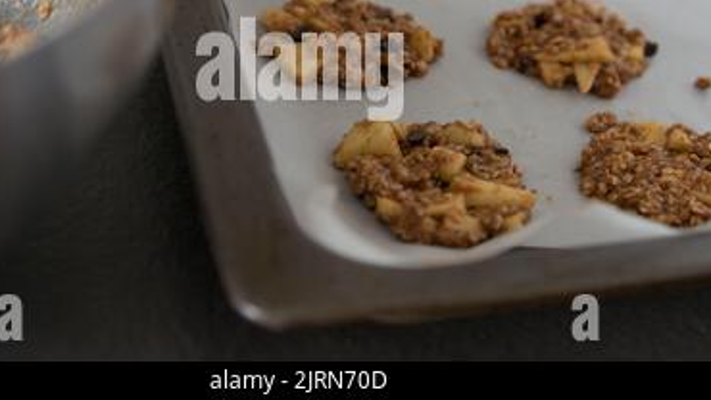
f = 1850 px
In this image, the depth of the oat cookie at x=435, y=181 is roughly 65.8 centimeters.
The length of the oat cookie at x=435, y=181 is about 7.2 centimeters.
